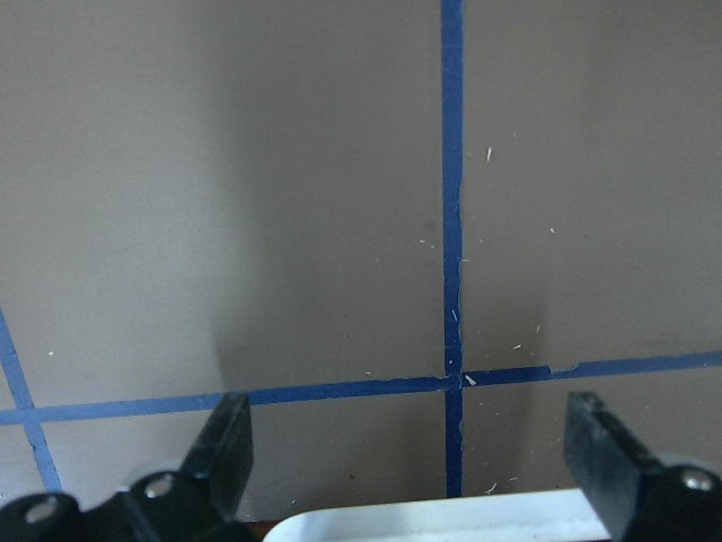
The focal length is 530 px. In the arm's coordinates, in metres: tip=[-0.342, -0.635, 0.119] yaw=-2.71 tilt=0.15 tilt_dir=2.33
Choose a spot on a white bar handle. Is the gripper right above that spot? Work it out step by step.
White bar handle: pixel (451, 521)
Going straight down, the gripper lands at: (385, 266)
Gap right in the picture ≈ 0.011 m
Gap up in the picture ≈ -0.025 m
Picture right, in the arm's axes = (cos(yaw), sin(yaw)) = (cos(-2.71), sin(-2.71)) = (-0.908, -0.418)
Picture up, in the arm's axes = (-sin(yaw), cos(yaw)) = (0.418, -0.908)
Move = gap right × picture right + gap up × picture up = 0.011 × (-0.908, -0.418) + (-0.025) × (0.418, -0.908) = (-0.020, 0.018) m
New position = tip + move = (-0.342, -0.635) + (-0.020, 0.018) = (-0.362, -0.617) m
Length of the move = √((-0.020)² + 0.018²) = 0.027 m
Lined up (within 0.02 m)? 0.027 ≥ 0.02, so no
